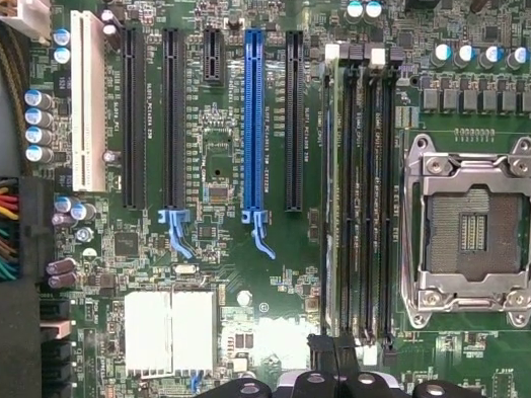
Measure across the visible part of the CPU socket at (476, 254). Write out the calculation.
Physical size ≈ 8.3 cm
Edges: (476, 154), (476, 311)
Size in the image = 311 − 154 = 157 px
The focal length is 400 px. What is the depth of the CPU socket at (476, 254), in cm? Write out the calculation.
Depth = focal length × physical size / size in the image = 400 × 8.3 / 157 = 21.1 cm
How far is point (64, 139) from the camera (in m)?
0.202
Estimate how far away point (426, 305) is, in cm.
20.9
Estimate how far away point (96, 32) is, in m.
0.192
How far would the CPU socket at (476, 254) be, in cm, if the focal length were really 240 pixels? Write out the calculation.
Depth = focal length × physical size / size in the image = 240 × 8.3 / 157 = 12.7 cm
